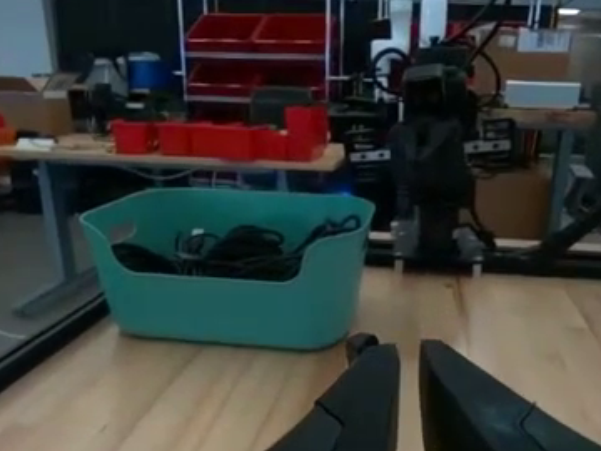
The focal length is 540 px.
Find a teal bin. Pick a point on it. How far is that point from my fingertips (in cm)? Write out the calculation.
Where the fingertips would meet: pixel (418, 371), depth ≈ 11.0 cm
Teal bin: pixel (291, 313), depth ≈ 49.8 cm
Ahead = object depth − fingertip depth = 49.8 − 11.0 = 38.8 cm
Right of the fingertips ≈ -8.1 cm
Down from the fingertips ≈ 1.4 cm
Straight-line distance = √(ahead² + right² + down²) = √(38.8² + (-8.1)² + 1.4²) = 39.7 cm
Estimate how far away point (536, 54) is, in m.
2.21
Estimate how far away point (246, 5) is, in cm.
386.2
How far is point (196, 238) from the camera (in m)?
0.59
